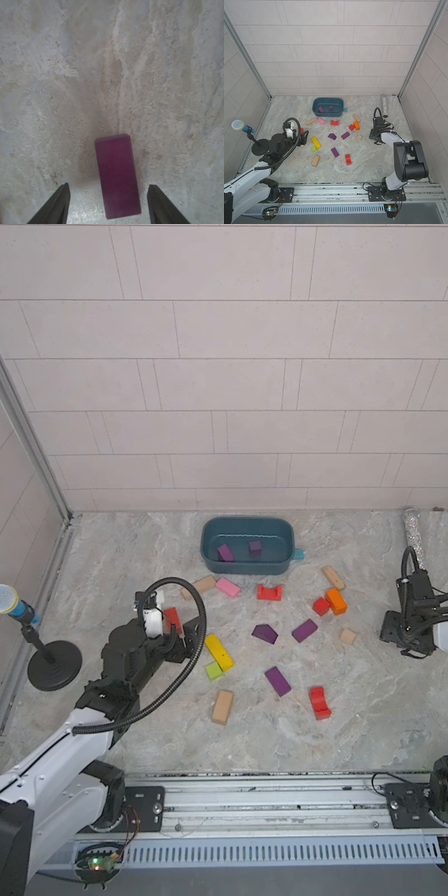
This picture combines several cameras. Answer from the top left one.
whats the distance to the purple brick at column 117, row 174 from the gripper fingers Around 1.1 centimetres
